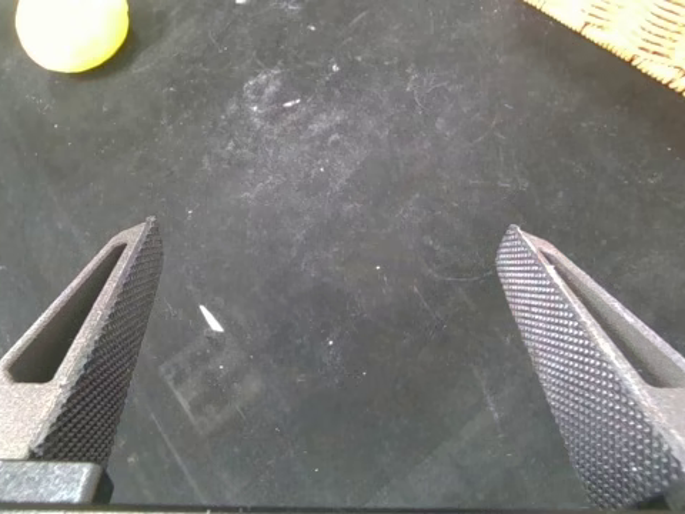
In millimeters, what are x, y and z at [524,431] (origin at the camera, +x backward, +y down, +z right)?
(-228, 83, 86)

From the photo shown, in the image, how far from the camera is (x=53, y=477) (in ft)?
0.217

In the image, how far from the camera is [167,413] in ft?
0.861

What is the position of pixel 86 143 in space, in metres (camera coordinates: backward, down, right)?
(-0.329, -0.085, -0.192)

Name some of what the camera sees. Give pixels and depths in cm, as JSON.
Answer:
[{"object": "lemon", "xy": [72, 33], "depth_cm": 31.5}]

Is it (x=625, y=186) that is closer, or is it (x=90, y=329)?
(x=90, y=329)

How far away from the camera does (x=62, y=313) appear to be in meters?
0.096

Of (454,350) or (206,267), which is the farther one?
(206,267)

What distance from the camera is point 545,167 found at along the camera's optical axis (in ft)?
0.862

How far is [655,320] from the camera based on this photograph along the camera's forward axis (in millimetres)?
233

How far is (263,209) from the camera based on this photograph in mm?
288

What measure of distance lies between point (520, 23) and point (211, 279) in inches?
9.53

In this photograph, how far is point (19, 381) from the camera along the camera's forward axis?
8.2 centimetres

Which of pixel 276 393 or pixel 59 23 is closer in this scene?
pixel 276 393

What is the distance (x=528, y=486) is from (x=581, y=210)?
13.9 cm

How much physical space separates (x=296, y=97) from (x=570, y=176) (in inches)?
6.70

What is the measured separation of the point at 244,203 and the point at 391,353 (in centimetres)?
13.0

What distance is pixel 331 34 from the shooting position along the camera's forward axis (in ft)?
1.030
